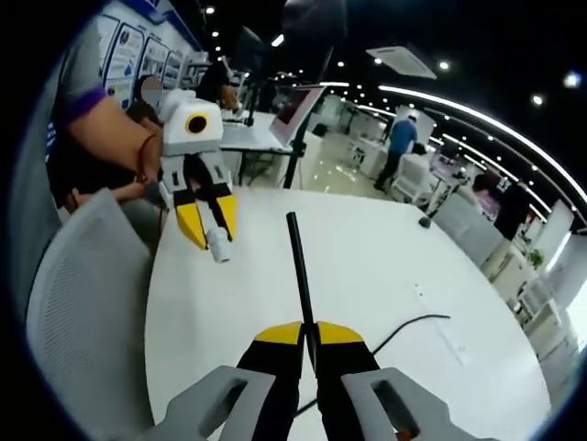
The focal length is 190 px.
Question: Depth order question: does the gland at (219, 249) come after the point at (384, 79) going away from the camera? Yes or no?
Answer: no

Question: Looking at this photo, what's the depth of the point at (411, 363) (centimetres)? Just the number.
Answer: 26.6

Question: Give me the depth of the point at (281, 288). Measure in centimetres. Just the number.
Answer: 35.1

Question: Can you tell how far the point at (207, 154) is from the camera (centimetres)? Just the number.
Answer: 21.7

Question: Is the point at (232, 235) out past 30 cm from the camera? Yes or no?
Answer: no

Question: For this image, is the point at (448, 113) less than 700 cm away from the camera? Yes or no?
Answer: yes

